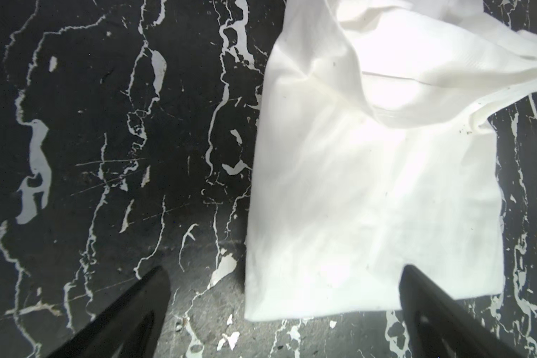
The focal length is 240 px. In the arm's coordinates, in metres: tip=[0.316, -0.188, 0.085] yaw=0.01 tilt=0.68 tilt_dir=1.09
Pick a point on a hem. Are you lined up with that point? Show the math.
Hem: at (320, 297)
Going straight down, the gripper lands at: (251, 240)
Gap right in the image ~ 0.047 m
Gap up in the image ~ -0.037 m
Image right, in the arm's axes = (cos(yaw), sin(yaw)) = (cos(0.01), sin(0.01)) = (1.000, 0.010)
Image up, in the arm's axes = (-sin(yaw), cos(yaw)) = (-0.010, 1.000)
Move = gap right * image right + gap up * image up = 0.047 * (1.000, 0.010) + (-0.037) * (-0.010, 1.000) = (0.047, -0.037) m
Goal = tip + move = (0.316, -0.188) + (0.047, -0.037) = (0.363, -0.225) m
Distance to move = sqrt(0.047**2 + (-0.037)**2) = 0.060 m
Lined up (within 0.02 m)? 0.060 >= 0.02, so no
